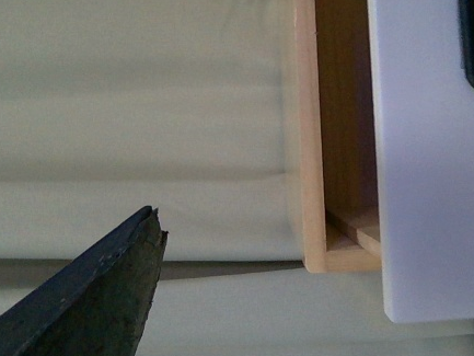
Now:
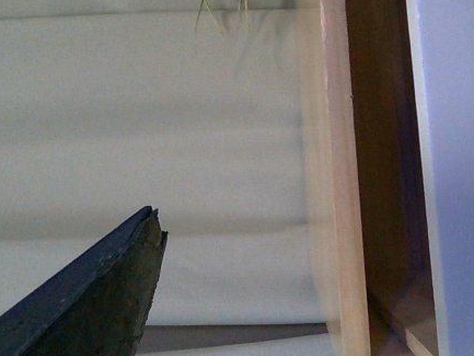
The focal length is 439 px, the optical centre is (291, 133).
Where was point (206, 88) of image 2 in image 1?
[194, 47]
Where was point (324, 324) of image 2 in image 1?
[298, 262]
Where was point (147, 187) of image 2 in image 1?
[139, 138]
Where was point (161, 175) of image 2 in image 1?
[151, 127]
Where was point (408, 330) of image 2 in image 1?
[359, 230]
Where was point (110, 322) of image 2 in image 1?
on the gripper
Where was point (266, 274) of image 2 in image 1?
[247, 216]
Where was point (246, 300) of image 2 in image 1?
[228, 239]
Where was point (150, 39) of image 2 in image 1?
[142, 0]
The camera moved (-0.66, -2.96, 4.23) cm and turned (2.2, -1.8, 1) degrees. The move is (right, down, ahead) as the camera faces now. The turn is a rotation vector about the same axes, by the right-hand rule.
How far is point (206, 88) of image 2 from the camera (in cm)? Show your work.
In image 1: (194, 47)
Lens distortion: small
Corrected for the turn = (194, 47) rotated by (-2.2, 1.8, -1) degrees = (208, 66)
Shift in y = 66 − 88 = -22 px
Pixels from centre = 66 − 133 = -67 px
Depth = (focal length × move down − pixels from centre × move ahead) ÷ shift = (439 × (-2.96) − (-67) × 4.23) ÷ (-22) = (-1299.44 − (-283.41)) ÷ (-22) = -1016.03 ÷ (-22) = 46.2 cm
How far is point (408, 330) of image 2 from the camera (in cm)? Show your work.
In image 1: (359, 230)
Lens distortion: small
Corrected for the turn = (359, 230) rotated by (-2.2, 1.8, -1) degrees = (376, 247)
Shift in y = 247 − 330 = -83 px
Pixels from centre = 247 − 133 = 114 px
Depth = (focal length × move down − pixels from centre × move ahead) ÷ shift = (439 × (-2.96) − 114 × 4.23) ÷ (-83) = (-1299.44 − 482.22) ÷ (-83) = -1781.66 ÷ (-83) = 21.5 cm
